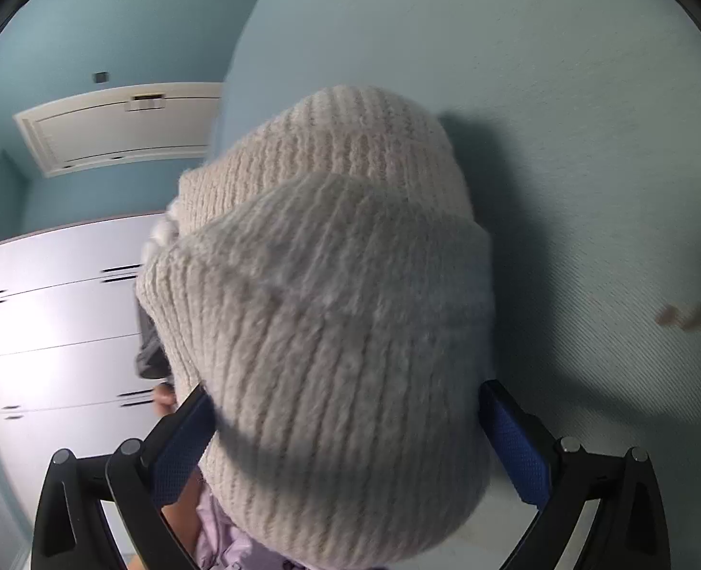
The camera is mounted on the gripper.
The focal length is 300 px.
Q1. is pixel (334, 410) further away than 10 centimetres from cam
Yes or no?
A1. No

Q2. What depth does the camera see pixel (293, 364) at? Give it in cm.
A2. 8.1 centimetres

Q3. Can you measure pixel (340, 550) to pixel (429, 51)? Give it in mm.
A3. 274 millimetres

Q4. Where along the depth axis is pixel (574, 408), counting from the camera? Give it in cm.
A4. 10.0 centimetres

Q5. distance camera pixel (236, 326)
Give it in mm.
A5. 83 millimetres

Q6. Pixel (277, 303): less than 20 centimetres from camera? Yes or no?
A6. Yes

